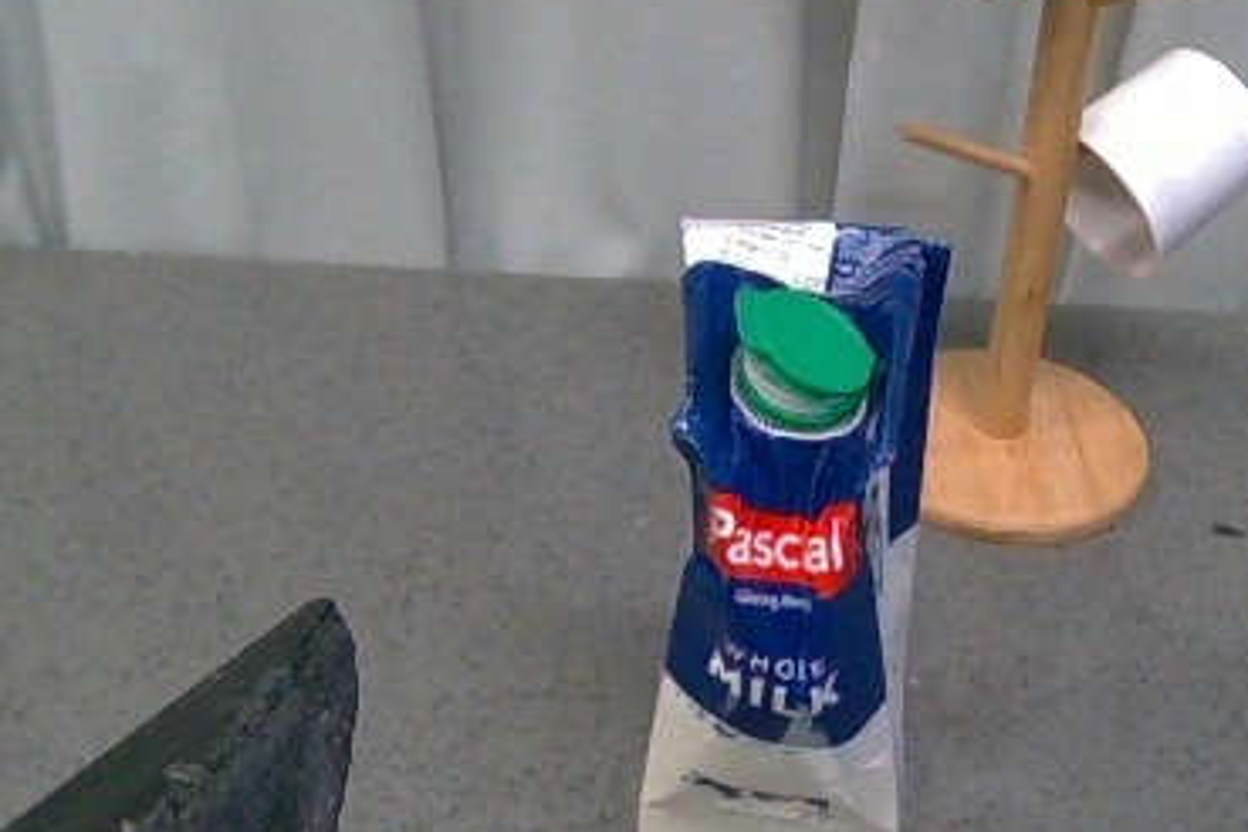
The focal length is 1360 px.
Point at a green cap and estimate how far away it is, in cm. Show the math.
Location: (803, 366)
Opposite edges: (735, 360), (874, 360)
Size in the image = 874 - 735 = 139 px
True size ≈ 3.1 cm
Distance = focal length · true size / size in the image = 1360 · 3.1 / 139 = 30.3 cm
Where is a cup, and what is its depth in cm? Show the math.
Location: (1171, 147)
Opposite edges: (1073, 231), (1239, 82)
Size in the image = √((1239 - 1073)² + (231 - 82)²) = 223 px
True size ≈ 8.8 cm
Distance = focal length · true size / size in the image = 1360 · 8.8 / 223 = 53.7 cm
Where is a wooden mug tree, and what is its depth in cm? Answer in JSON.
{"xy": [1036, 454], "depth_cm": 58.4}
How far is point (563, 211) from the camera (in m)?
0.702
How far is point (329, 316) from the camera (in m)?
0.670
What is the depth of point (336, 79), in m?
0.659
